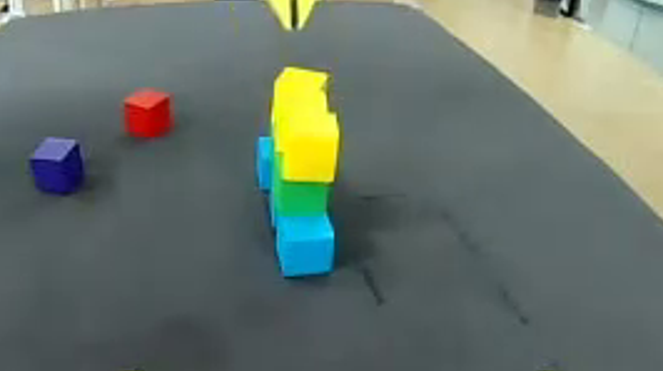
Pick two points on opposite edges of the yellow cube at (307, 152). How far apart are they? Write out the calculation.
True span ~ 4.2 cm
Edge pixels: (307, 108), (307, 180)
Span in the image = 180 - 108 = 72 px
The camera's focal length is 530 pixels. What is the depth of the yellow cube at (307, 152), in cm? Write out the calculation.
Distance = focal length * true span / span in the image = 530 * 4.2 / 72 = 30.9 cm
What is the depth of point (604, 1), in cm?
380.7
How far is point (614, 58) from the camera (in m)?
3.400
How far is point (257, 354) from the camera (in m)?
0.270
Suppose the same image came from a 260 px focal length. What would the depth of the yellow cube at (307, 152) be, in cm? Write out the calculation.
Distance = focal length * true span / span in the image = 260 * 4.2 / 72 = 15.2 cm
